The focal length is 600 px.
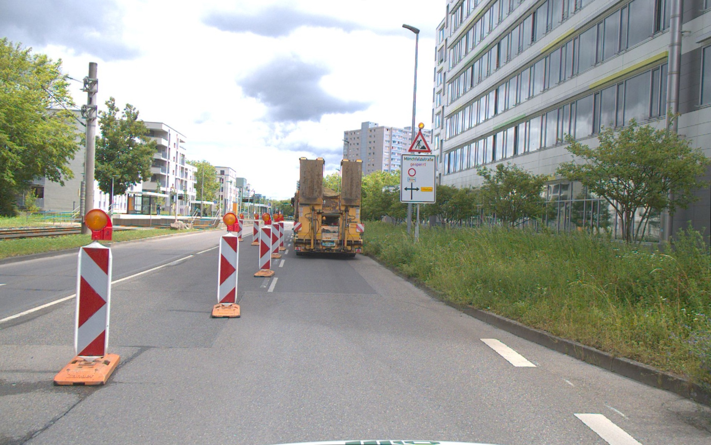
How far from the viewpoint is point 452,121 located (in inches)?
2264

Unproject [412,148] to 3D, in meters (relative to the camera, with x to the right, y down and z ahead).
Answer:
(1.76, -2.34, 20.70)

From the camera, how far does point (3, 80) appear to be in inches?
2252

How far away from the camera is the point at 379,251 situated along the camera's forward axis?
22.2 m

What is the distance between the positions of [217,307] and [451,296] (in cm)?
422

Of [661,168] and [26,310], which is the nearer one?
[26,310]

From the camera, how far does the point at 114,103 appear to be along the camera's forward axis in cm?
7194

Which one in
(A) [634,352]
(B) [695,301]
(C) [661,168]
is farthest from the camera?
(C) [661,168]

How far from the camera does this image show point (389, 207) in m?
48.3

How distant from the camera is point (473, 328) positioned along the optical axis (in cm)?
851

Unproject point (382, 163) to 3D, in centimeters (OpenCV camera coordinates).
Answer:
(73, -181, 2058)

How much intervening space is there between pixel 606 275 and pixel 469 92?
4456 cm

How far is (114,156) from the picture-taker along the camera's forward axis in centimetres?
7097

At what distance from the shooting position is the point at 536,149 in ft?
118

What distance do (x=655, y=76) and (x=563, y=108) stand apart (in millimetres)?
8669

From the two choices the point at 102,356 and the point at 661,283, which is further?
the point at 661,283

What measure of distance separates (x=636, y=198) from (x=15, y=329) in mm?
13932

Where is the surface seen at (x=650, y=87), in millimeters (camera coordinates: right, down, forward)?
(11911, -5137, 24621)

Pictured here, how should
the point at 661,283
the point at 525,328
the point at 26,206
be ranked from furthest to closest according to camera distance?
1. the point at 26,206
2. the point at 525,328
3. the point at 661,283

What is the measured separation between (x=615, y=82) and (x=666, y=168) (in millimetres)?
16683

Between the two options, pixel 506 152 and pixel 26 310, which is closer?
pixel 26 310

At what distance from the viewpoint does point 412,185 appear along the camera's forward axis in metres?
20.6

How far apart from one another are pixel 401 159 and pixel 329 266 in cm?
438
